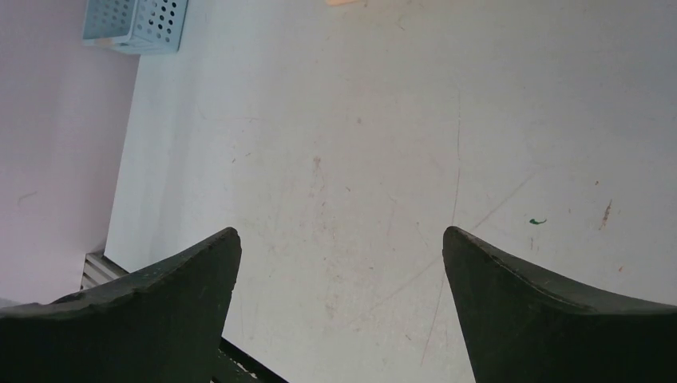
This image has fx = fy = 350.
(1) what is distance of the spot at pixel (636, 57) to the camera
Report lengths in inches. Just the number.
Solution: 10.1
(2) i need the depth for the spot at pixel (535, 91)
Report lengths in inches. Just the number.
Solution: 11.5
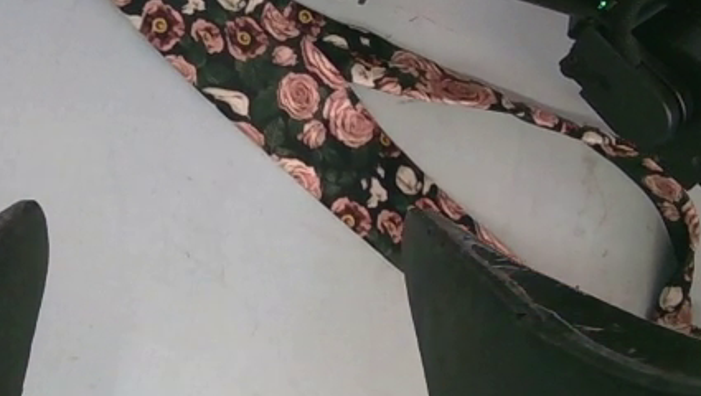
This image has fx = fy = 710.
(3) what is distance of the spot at pixel (268, 296) to the camera
Report lengths in inches. Just the number.
Solution: 13.9
(4) i need the depth for the spot at pixel (152, 117)
Report lengths in inches. Just the number.
Solution: 13.1
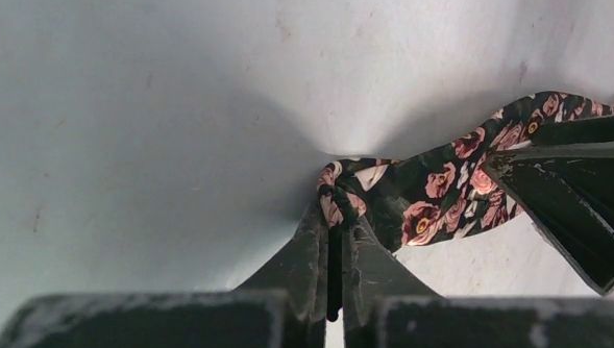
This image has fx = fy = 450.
(5) what is distance of the spot at pixel (285, 96) to the camera
Report lengths in inches. Just the number.
Solution: 5.1
(6) i need the depth for the spot at pixel (125, 232)
Report lengths in inches. Just the number.
Solution: 4.3
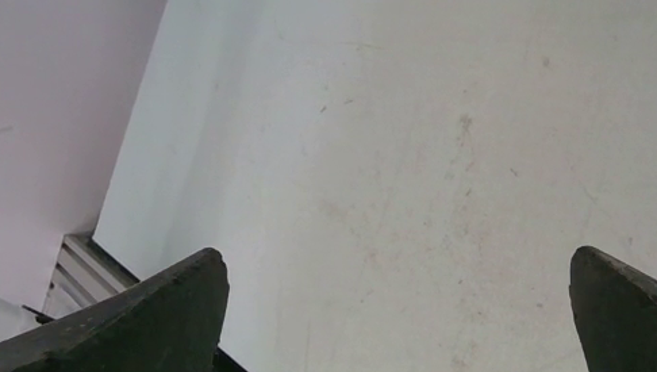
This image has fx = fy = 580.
(7) what is distance of the spot at pixel (65, 16) to the camera
Report lengths in inches. Just the number.
Solution: 30.5
(8) i need the depth for the spot at pixel (65, 287)
Report lengths in inches. Just the number.
Solution: 32.5
